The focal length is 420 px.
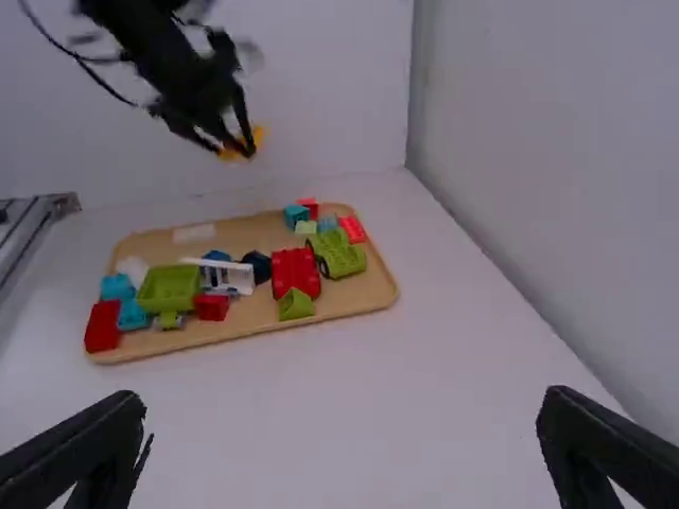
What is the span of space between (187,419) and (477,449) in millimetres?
276

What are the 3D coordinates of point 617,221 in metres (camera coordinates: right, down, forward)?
(0.273, -0.038, 0.406)

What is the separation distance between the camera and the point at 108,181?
73.7 centimetres

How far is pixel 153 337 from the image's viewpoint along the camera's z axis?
0.488 metres

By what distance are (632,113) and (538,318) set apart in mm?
244

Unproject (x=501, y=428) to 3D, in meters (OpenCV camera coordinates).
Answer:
(0.151, 0.159, 0.388)

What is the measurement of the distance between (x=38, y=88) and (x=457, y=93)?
0.650 metres

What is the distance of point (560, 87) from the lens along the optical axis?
0.448 m

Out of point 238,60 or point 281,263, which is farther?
point 281,263

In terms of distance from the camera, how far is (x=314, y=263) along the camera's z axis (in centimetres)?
56.0

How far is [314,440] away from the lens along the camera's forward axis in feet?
1.258

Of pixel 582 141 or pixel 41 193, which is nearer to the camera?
pixel 582 141

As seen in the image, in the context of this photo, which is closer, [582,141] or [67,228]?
[582,141]

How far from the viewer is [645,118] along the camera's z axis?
1.184 ft

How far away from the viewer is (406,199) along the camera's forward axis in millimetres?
751

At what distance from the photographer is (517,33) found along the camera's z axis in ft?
1.644

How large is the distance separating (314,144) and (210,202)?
22.2cm
